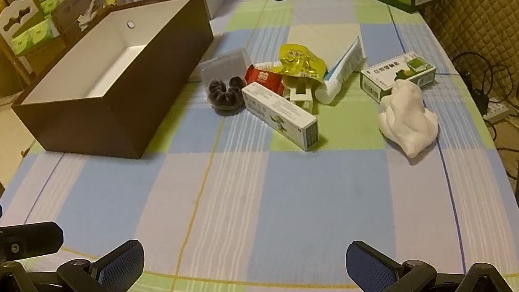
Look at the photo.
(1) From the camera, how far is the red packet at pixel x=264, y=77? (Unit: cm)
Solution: 46.6 cm
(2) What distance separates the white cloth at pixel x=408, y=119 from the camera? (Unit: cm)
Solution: 32.9 cm
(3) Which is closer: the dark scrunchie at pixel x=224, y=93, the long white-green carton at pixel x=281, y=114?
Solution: The long white-green carton
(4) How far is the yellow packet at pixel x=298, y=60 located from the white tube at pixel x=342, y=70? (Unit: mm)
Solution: 68 mm
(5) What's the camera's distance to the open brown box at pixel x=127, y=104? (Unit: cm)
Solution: 39.4 cm
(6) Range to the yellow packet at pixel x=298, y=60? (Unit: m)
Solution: 0.441 m
